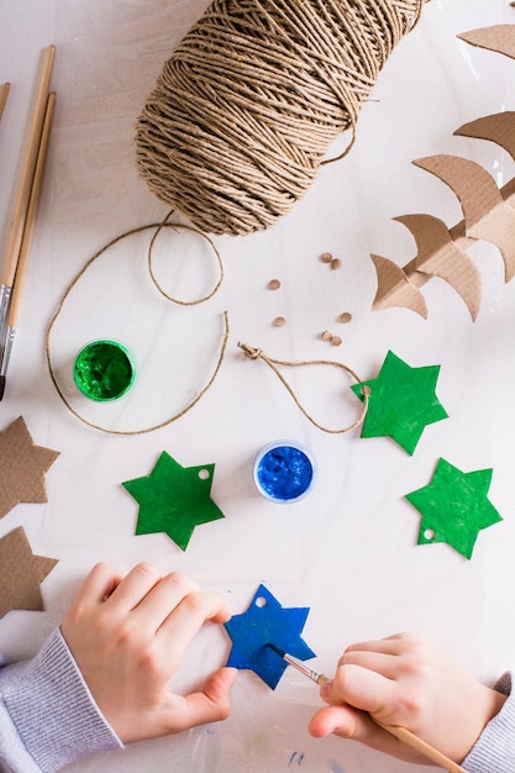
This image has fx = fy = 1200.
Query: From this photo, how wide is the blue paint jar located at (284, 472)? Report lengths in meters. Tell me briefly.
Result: Around 0.032 m across.
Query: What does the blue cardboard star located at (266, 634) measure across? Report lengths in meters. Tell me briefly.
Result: roughly 0.049 m
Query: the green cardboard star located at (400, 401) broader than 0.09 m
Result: no
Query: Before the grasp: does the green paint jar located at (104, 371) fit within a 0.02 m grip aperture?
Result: no
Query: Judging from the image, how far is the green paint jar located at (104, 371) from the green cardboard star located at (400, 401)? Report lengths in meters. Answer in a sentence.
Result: I get 0.157 m.
